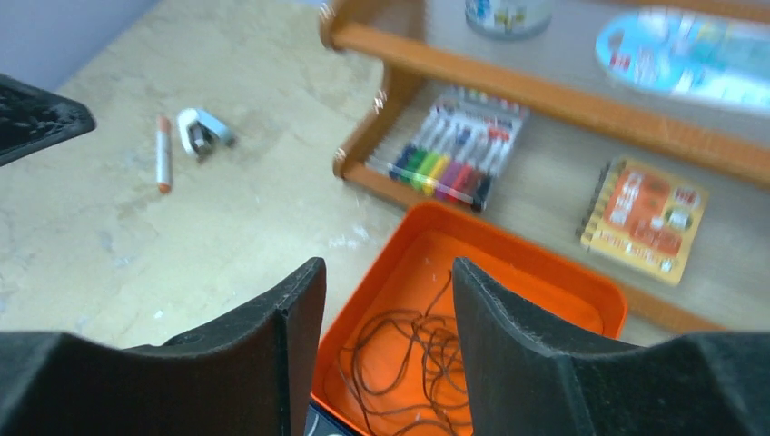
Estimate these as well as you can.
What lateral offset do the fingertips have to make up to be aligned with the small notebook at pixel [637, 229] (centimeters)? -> Right 21.2 centimeters
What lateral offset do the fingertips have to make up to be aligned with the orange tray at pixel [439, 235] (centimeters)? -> Right 4.8 centimeters
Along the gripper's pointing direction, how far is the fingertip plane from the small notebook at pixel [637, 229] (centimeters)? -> About 12.5 centimeters
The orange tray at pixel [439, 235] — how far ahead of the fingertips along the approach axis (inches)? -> About 5.9 inches
